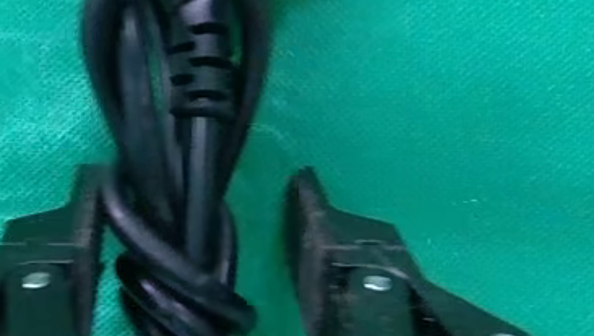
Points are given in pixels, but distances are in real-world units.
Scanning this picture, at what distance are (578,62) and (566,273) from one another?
0.161ft

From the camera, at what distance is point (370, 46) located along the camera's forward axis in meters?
0.175

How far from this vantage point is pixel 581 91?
180mm

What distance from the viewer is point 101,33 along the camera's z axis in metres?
0.125

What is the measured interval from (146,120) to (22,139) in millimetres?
56

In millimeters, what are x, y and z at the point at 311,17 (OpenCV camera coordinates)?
(2, -37, 173)

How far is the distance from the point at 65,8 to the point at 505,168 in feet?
0.372

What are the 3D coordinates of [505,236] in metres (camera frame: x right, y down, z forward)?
(0.047, 0.016, 0.180)

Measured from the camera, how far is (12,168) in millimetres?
168

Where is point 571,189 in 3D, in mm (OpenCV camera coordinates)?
(61, 5, 181)

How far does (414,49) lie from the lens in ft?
0.577

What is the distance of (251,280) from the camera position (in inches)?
6.85

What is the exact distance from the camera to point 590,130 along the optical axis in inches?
7.10

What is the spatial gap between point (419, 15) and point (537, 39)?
0.088ft

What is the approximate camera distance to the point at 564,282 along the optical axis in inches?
7.16

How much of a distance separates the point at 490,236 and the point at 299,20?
69 mm

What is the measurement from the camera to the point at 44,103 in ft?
0.552
